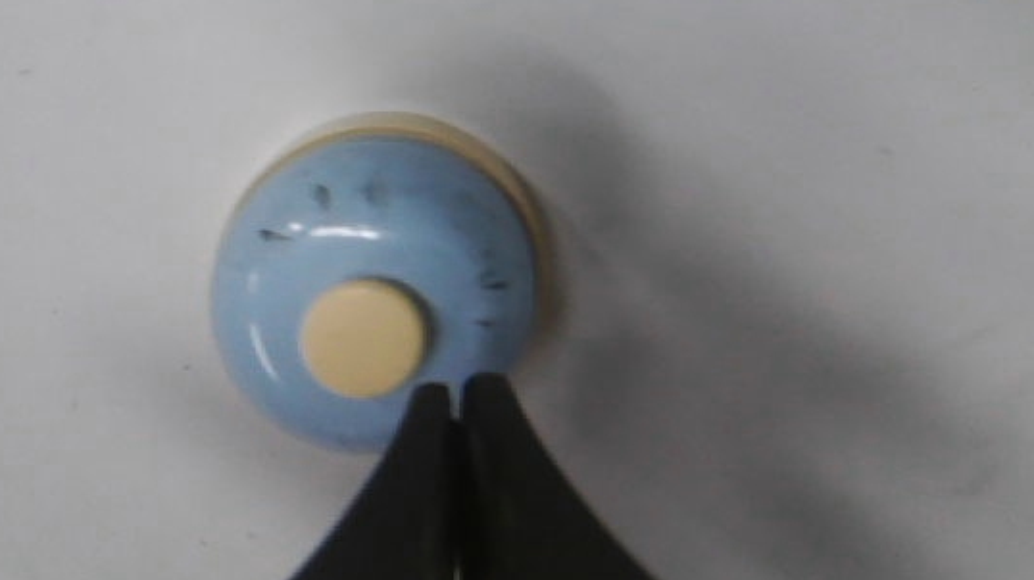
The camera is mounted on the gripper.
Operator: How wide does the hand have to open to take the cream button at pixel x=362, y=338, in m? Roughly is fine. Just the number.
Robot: 0.02
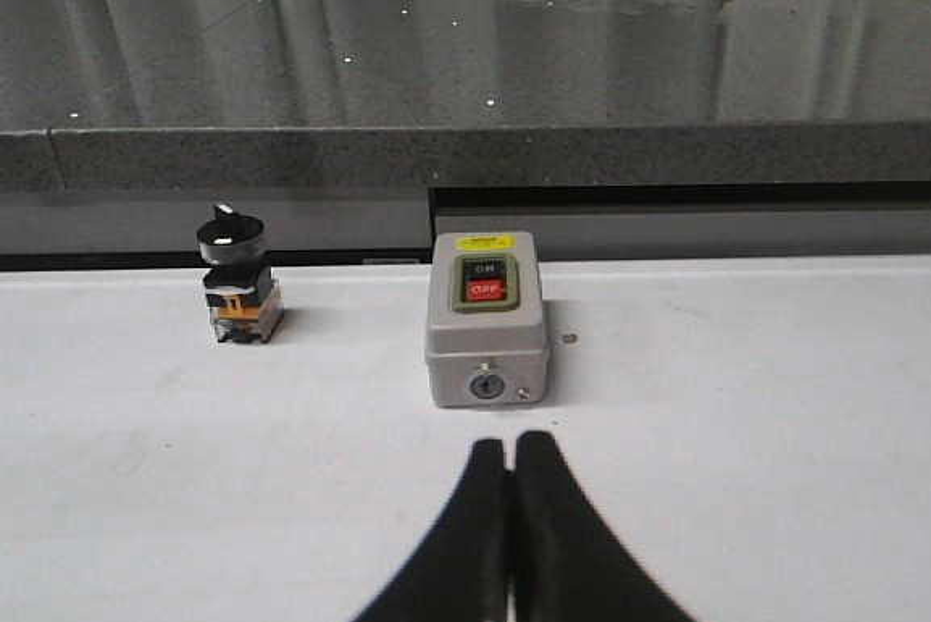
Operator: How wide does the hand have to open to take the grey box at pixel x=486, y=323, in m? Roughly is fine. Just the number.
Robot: 0.06
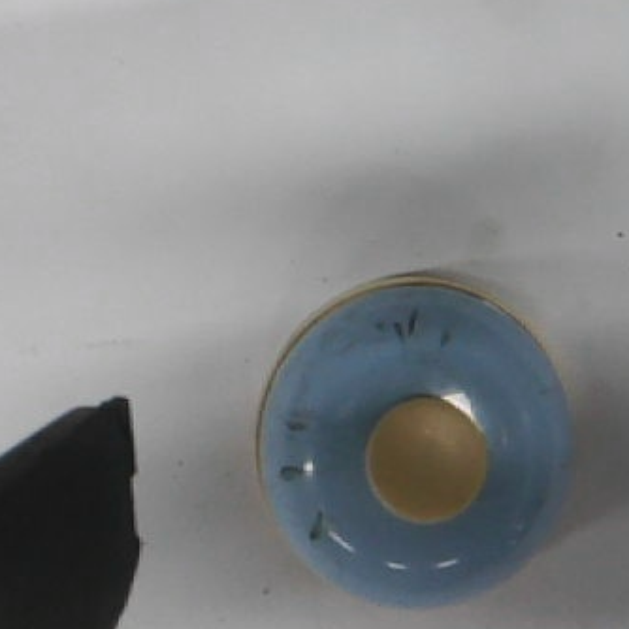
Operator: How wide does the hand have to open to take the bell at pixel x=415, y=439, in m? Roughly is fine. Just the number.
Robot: 0.06
